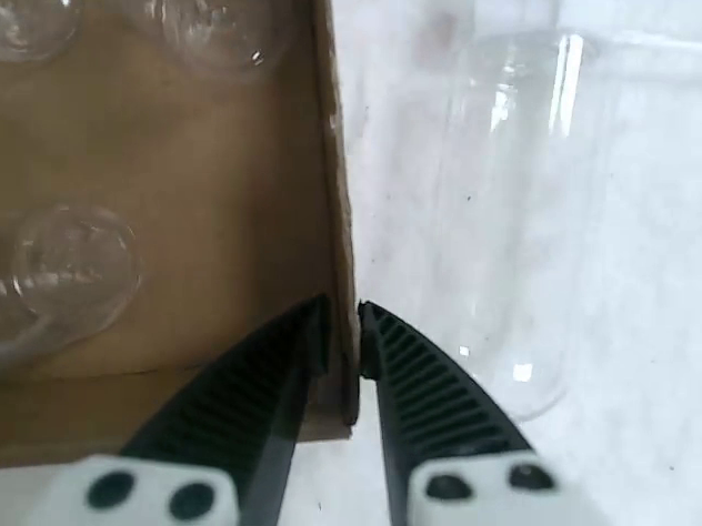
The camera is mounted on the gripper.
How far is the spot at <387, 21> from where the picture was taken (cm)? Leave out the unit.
17.2

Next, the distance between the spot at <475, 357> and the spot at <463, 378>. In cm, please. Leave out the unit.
7.1

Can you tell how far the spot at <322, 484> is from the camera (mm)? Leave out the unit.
171

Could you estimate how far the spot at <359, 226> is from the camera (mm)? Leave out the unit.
171

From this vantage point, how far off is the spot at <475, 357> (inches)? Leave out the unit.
6.8

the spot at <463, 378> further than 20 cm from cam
No.

